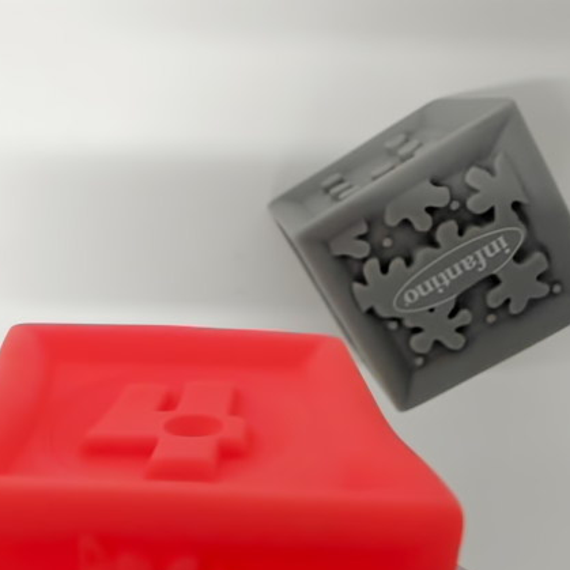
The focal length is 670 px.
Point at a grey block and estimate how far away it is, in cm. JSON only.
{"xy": [449, 261], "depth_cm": 15.7}
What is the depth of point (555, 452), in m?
0.23
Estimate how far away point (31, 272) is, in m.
0.21
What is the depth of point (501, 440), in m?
0.22
